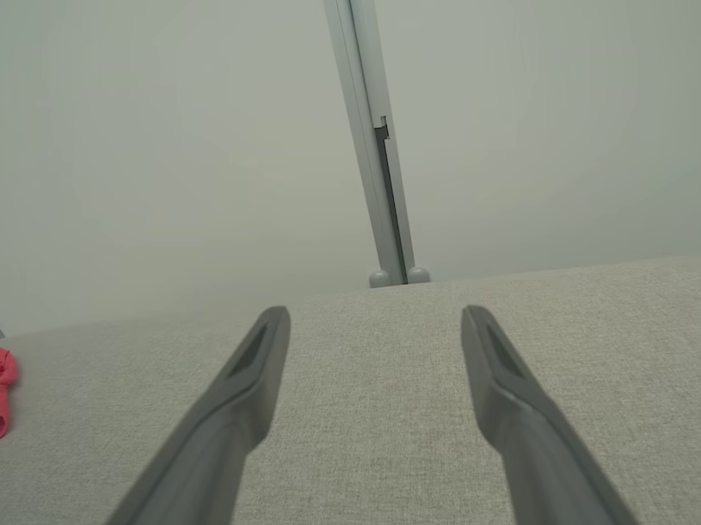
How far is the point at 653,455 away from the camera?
0.191 m

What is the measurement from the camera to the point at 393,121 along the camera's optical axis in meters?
0.655

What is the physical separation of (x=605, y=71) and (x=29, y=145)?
94.8cm

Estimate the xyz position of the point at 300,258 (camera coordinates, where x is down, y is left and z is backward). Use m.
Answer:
(-0.007, 0.091, -0.785)

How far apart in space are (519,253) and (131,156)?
68.7 cm

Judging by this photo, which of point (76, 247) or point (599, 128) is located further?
point (76, 247)

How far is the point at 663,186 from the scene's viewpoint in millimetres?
618

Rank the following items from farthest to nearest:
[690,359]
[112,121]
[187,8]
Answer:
[112,121] → [187,8] → [690,359]

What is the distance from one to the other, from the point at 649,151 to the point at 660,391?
1.696 feet

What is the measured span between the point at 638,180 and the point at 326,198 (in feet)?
1.595

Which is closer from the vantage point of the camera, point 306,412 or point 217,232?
point 306,412

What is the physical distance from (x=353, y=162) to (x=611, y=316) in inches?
18.86

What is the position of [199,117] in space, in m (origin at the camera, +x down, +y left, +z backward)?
(-0.234, 0.244, -0.706)

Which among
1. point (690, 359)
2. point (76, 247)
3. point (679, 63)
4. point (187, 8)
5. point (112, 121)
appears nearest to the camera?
point (690, 359)

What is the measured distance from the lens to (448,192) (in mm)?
685

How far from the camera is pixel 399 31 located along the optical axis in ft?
1.973

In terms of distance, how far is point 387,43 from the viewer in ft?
2.005

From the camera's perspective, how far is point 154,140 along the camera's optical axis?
2.416 feet

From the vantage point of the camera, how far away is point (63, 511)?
0.239 metres

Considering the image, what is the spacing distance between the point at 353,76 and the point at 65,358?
1.695 feet

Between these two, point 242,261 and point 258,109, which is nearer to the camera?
point 258,109

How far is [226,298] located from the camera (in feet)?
2.790

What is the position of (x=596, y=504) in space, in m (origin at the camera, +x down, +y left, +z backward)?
(0.035, -0.035, -0.057)
